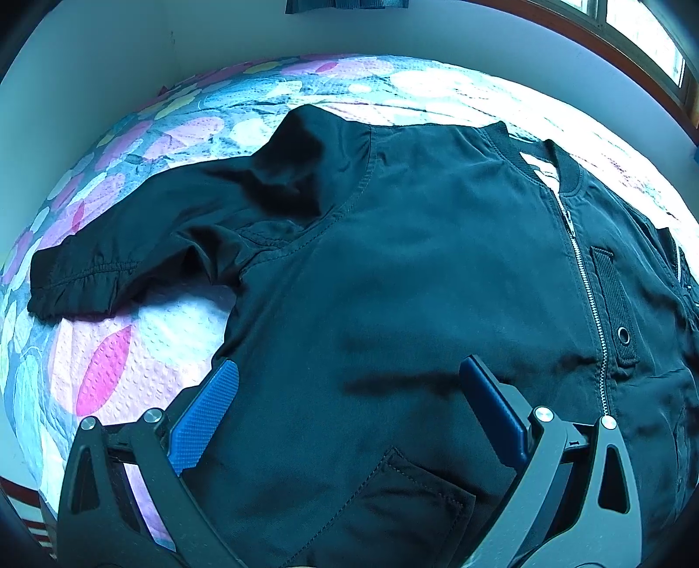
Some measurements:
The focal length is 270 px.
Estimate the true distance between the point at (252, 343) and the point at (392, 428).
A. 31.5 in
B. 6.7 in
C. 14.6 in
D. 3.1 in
D
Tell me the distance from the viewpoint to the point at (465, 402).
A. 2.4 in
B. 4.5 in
B
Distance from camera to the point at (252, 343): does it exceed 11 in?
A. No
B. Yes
A
